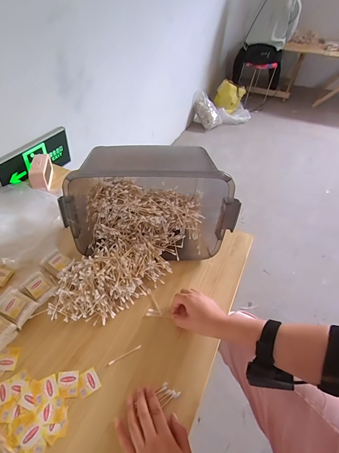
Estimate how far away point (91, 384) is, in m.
0.469
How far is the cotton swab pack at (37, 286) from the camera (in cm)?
59.3
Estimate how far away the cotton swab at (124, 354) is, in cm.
50.7
